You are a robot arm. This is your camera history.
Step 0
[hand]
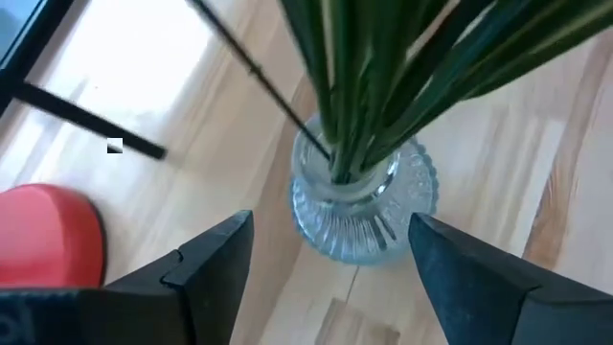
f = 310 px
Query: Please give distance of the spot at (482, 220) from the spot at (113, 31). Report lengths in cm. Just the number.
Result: 38.2
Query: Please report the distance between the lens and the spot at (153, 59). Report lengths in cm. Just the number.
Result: 29.5
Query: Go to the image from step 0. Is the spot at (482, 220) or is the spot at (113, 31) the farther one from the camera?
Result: spot at (113, 31)
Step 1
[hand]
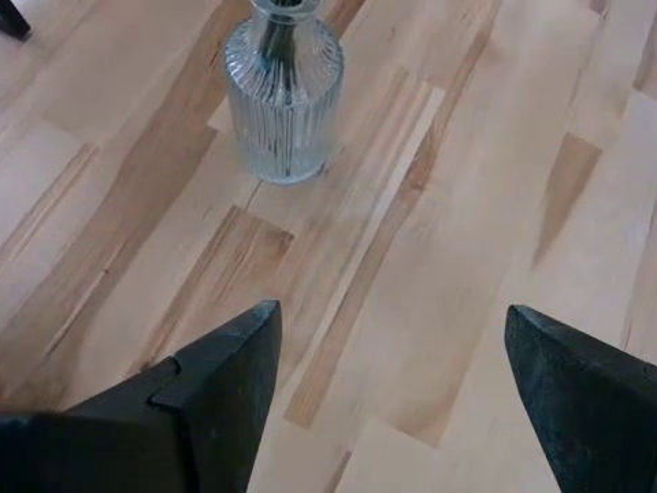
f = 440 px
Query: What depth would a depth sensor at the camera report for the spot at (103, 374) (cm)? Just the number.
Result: 25.0
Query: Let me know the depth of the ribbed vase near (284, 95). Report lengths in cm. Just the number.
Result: 21.3
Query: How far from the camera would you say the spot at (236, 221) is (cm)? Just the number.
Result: 28.1
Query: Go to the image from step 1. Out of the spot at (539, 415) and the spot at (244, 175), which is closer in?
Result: spot at (539, 415)
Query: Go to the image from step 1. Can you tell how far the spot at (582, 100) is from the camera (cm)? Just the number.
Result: 33.0
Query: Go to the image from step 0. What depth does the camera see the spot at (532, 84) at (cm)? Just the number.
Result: 19.4
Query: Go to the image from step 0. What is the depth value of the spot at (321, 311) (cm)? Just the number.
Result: 19.4
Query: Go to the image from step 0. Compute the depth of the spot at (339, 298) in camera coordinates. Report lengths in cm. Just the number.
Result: 19.3
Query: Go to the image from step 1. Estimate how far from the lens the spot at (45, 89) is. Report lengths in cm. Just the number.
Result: 29.6
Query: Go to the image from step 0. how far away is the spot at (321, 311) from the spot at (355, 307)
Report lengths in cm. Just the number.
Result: 2.2
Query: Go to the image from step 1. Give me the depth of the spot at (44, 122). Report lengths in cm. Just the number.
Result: 28.9
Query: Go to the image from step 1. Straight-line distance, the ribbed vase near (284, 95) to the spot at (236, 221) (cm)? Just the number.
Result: 9.5
